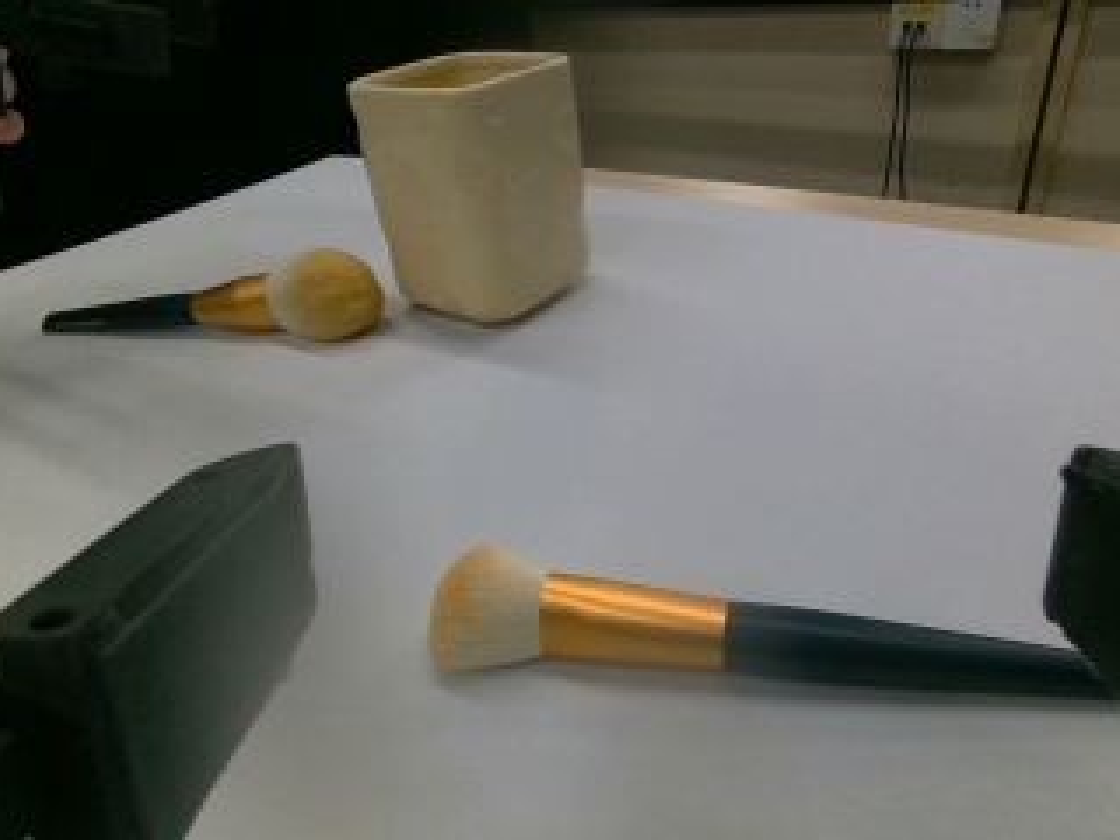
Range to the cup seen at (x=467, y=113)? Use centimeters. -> 30.4 centimeters
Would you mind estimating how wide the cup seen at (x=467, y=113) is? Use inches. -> 3.8 inches
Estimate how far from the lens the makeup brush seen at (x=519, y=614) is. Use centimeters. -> 18.9 centimeters
